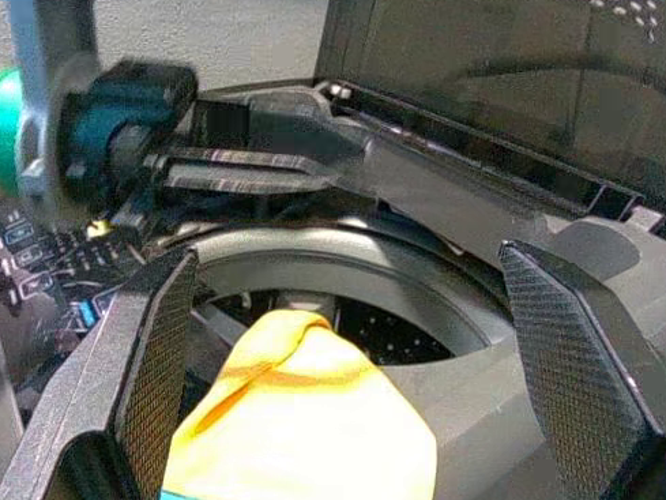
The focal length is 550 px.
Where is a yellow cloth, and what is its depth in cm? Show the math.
Location: (294, 416)
Endpoints: (187, 416), (420, 416)
Size in pixels = 420 - 187 = 233 px
True size ~ 8.4 cm
Distance from the camera = focal length * true size / size in pixels = 550 * 8.4 / 233 = 19.8 cm
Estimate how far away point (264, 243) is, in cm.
62.5
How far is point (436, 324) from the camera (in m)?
0.598
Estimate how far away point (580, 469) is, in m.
0.079
